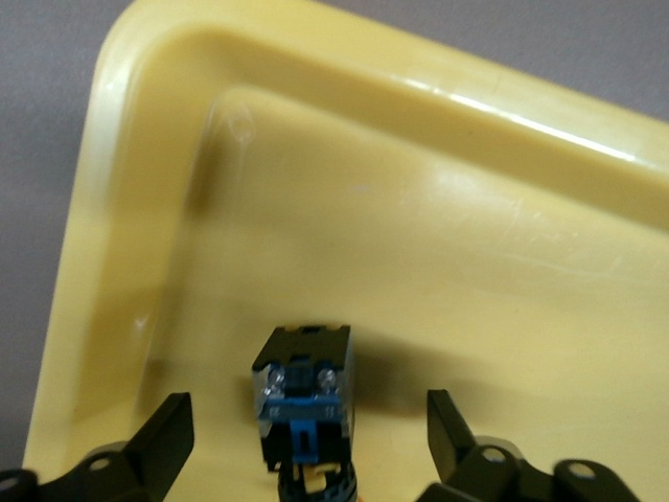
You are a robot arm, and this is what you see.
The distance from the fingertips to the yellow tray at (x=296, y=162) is 0.094m.
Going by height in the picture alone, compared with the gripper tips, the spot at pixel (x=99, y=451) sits lower.
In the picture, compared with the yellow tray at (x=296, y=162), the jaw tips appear lower.
